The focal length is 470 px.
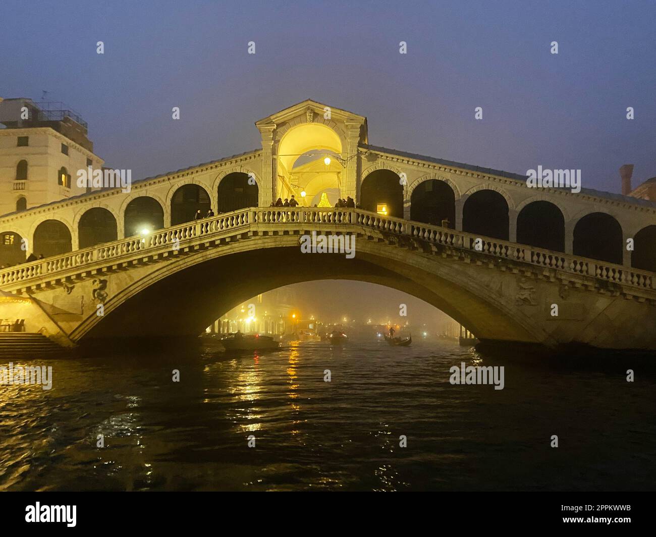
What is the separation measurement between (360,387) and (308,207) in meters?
8.87

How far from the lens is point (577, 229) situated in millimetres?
25391

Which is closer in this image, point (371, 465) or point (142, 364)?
point (371, 465)

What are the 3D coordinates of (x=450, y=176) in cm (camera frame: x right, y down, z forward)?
(680, -509, 2636)

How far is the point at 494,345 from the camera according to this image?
1113 inches

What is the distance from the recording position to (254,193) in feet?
91.9

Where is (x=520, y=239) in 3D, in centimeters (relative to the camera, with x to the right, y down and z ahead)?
(1050, -156, 2594)

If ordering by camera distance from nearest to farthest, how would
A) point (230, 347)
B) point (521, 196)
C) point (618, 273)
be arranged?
point (618, 273)
point (521, 196)
point (230, 347)

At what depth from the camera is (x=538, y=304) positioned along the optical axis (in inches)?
846

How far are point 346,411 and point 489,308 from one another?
12704mm

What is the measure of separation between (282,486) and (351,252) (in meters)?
15.9

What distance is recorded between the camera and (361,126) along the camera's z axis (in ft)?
87.4

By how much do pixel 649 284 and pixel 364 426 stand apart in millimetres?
16556

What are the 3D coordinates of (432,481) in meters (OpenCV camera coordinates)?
(1.64, 3.34, 7.45)

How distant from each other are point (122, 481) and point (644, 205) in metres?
26.9

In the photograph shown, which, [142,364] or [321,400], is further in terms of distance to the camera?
[142,364]

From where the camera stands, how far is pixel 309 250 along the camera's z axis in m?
22.3

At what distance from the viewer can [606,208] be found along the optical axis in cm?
2491

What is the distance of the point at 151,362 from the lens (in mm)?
24016

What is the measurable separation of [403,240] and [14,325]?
1963 cm

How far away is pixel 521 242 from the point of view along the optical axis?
84.8ft

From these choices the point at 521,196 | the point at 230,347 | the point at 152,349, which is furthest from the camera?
the point at 230,347
